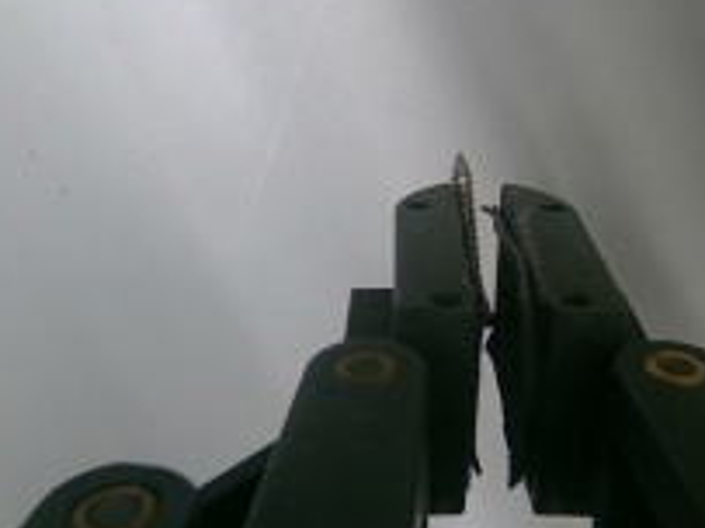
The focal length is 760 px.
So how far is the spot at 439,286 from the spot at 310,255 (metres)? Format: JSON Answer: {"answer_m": 0.078}
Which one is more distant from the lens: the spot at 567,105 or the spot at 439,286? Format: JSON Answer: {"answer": "spot at 567,105"}
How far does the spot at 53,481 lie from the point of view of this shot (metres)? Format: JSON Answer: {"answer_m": 0.175}
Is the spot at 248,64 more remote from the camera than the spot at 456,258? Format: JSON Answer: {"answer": true}
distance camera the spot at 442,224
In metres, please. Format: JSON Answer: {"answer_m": 0.104}
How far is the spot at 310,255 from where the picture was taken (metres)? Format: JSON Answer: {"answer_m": 0.161}
